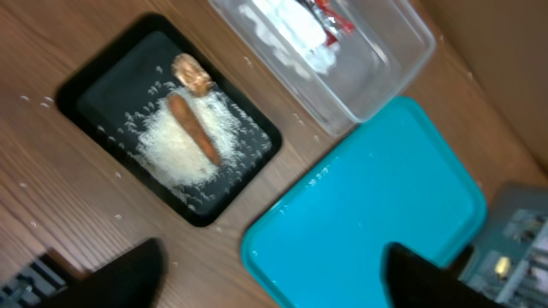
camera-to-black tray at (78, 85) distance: 37.8 cm
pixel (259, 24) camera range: 43.5 cm
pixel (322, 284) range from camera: 46.7 cm
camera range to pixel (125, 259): 7.4 cm
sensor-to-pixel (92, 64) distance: 38.4 cm
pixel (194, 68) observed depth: 40.1 cm
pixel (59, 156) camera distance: 38.0 cm
